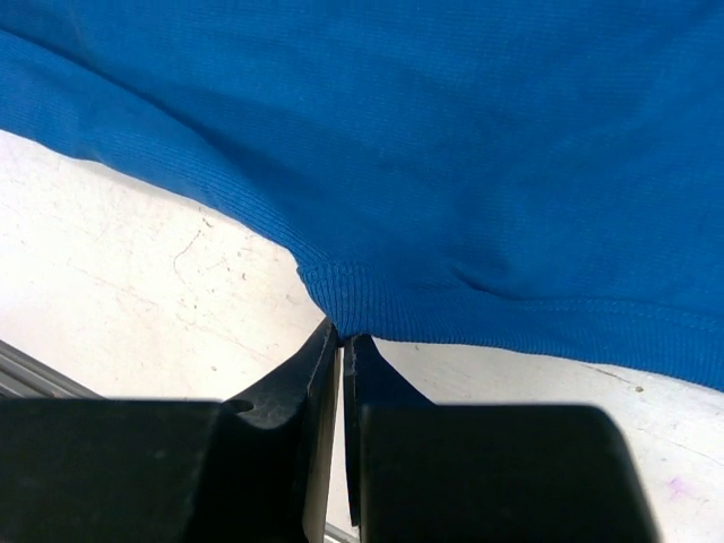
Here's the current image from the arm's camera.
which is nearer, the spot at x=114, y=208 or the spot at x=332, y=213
the spot at x=332, y=213
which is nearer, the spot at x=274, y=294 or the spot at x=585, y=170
the spot at x=585, y=170
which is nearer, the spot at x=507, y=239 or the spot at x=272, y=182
the spot at x=507, y=239
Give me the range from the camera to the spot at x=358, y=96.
approx. 17.5 cm
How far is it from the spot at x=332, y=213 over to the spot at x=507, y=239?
approx. 7.2 cm
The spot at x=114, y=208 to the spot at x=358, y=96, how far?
approx. 16.1 cm
